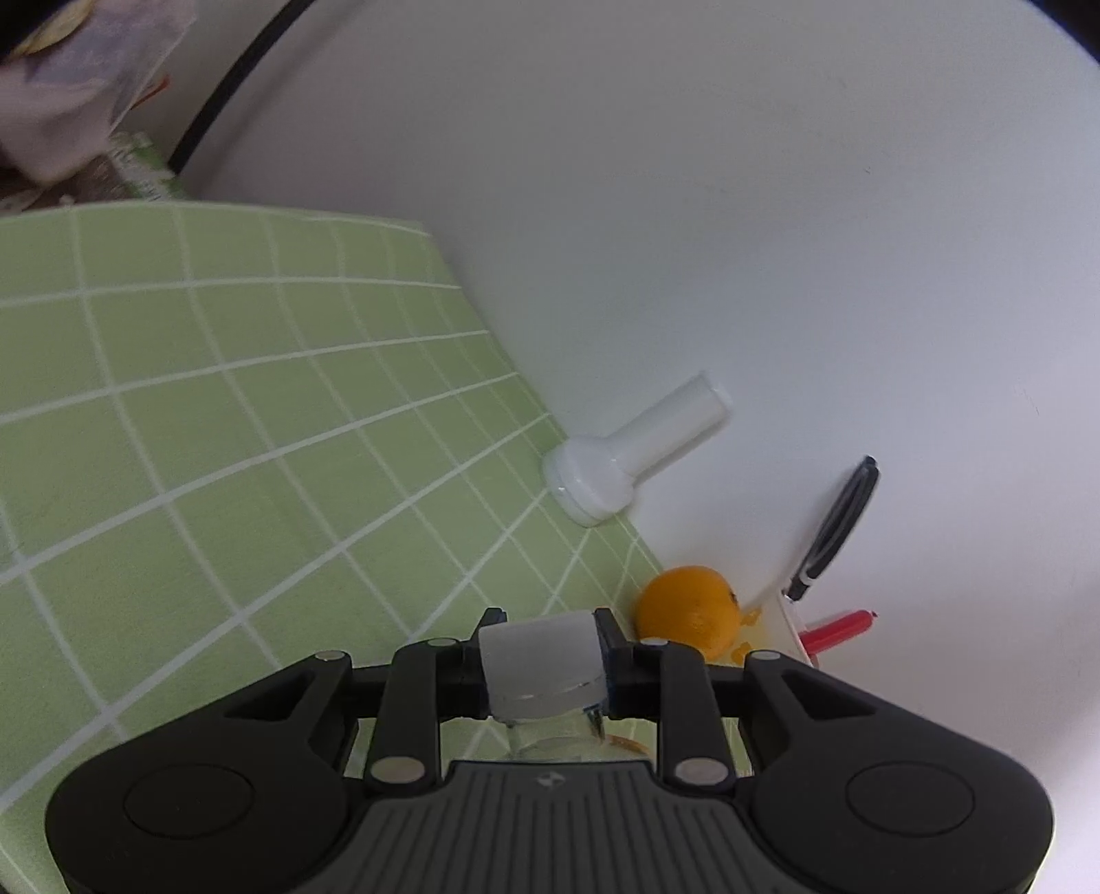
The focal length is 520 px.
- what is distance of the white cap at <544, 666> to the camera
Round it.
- It's roughly 11 centimetres from the lens.
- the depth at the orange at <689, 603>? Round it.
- I'd say 28 centimetres.
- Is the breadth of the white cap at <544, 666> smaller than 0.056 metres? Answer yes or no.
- Yes.
